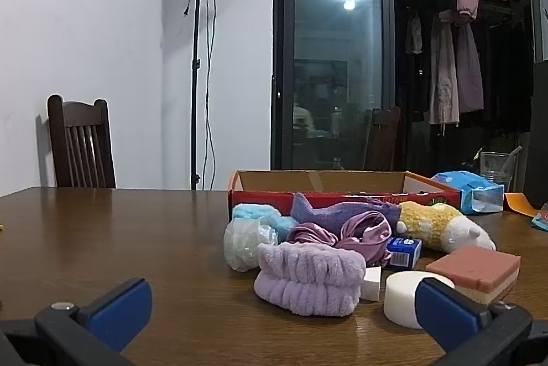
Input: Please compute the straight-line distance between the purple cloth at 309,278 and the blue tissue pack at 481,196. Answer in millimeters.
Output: Estimated: 506 mm.
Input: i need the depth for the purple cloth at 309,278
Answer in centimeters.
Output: The purple cloth at 309,278 sits about 33.9 cm away.
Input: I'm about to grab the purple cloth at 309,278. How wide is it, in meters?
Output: It's about 0.061 m across.
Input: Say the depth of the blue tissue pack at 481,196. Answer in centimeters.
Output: The blue tissue pack at 481,196 sits about 70.6 cm away.
